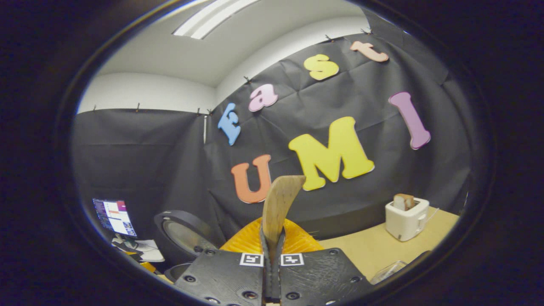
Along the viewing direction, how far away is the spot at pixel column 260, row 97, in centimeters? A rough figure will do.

91 centimeters.

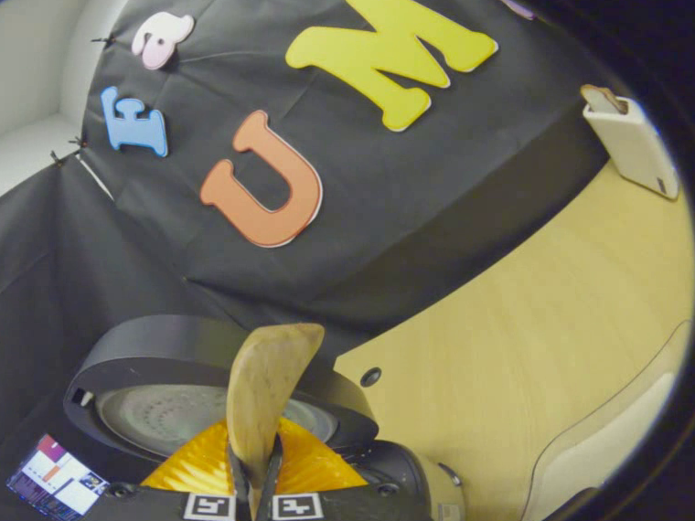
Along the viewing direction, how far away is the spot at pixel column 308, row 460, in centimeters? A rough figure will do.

9 centimeters.

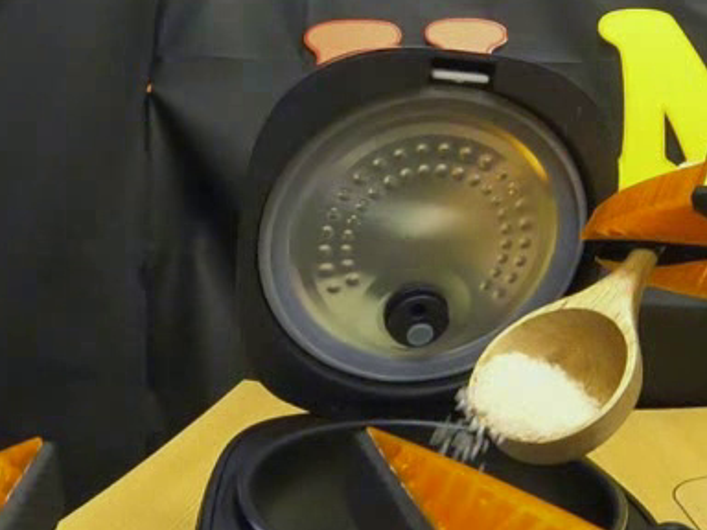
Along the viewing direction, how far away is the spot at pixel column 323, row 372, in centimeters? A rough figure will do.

34 centimeters.

